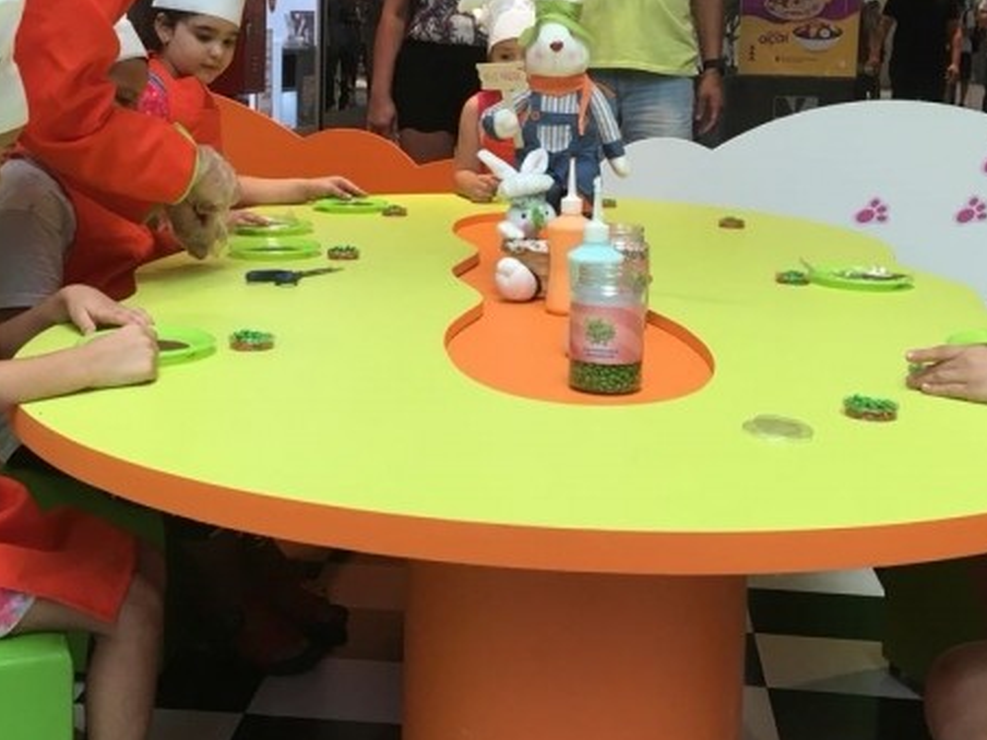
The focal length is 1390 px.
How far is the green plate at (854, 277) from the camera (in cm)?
205.9
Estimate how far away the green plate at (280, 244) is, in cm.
222.2
